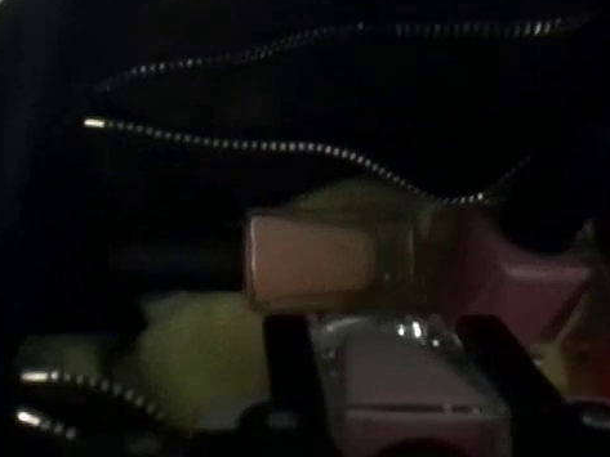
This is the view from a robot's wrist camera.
### depth of the pale pink nail polish at [417, 421]
140 millimeters

### From this vantage point, how far off is the surface at [199, 61]?
211 millimeters

### Where along the depth axis is the surface at [280, 237], counting from the camera?
243 millimeters

### Find the distance between the pale pink nail polish at [417, 421] and the surface at [280, 237].
109 millimeters

### Estimate the real-world distance between the surface at [99, 122] and the surface at [307, 294].
72 millimeters

### In three-dimensional space, how far apart are the surface at [199, 61] and the surface at [97, 67]?
24 millimeters

